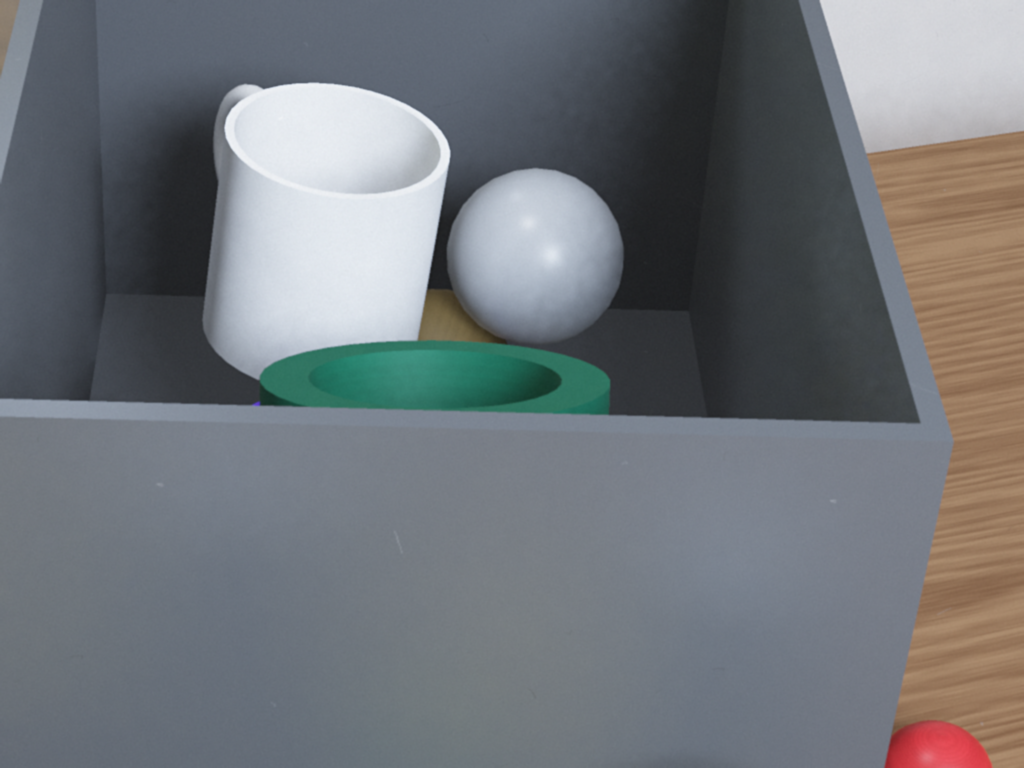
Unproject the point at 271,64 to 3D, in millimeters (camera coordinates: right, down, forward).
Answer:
(-95, -126, 984)

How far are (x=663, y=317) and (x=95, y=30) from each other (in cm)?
26.6

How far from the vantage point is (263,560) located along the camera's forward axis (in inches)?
25.54

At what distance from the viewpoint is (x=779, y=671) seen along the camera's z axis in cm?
68.0

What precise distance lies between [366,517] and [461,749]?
87 millimetres

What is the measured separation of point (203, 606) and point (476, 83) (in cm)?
38.6

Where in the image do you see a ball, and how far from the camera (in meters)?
[535, 256], 0.911 meters

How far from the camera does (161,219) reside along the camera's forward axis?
3.360ft

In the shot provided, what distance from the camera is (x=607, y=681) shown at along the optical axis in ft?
2.23

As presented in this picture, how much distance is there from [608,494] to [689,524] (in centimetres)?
2.4

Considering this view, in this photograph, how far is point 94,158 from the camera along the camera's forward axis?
97.7cm

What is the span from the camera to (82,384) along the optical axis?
0.95 meters

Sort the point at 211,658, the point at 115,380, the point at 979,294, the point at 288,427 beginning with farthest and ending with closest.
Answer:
the point at 979,294 > the point at 115,380 > the point at 211,658 > the point at 288,427

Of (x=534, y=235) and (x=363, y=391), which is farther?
(x=534, y=235)

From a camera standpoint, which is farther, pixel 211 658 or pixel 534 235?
pixel 534 235

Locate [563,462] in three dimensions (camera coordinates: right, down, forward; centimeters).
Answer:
(1.3, 2.0, 63.4)

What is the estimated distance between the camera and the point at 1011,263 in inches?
43.92

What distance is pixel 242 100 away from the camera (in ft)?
2.91
